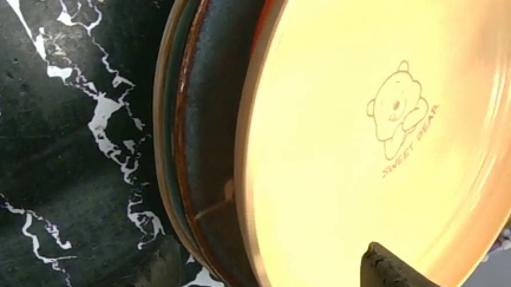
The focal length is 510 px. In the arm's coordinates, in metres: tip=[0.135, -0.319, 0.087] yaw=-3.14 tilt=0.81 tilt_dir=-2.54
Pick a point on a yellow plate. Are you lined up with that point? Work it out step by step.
Yellow plate: pixel (406, 65)
Going straight down, the gripper lands at: (242, 232)
Error right in the picture ≈ 0.101 m
Error up in the picture ≈ 0.034 m
Picture right, in the arm's axes = (cos(yaw), sin(yaw)) = (cos(-3.14), sin(-3.14)) = (-1.000, -0.002)
Picture up, in the arm's axes = (-sin(yaw), cos(yaw)) = (0.002, -1.000)
Move = error right · picture right + error up · picture up = 0.101 · (-1.000, -0.002) + 0.034 · (0.002, -1.000) = (-0.101, -0.034) m
New position = tip + move = (0.135, -0.319) + (-0.101, -0.034) = (0.034, -0.353) m
Length of the move = √((-0.101)² + (-0.034)²) = 0.107 m
Lined up (within 0.02 m)? 0.107 ≥ 0.02, so no
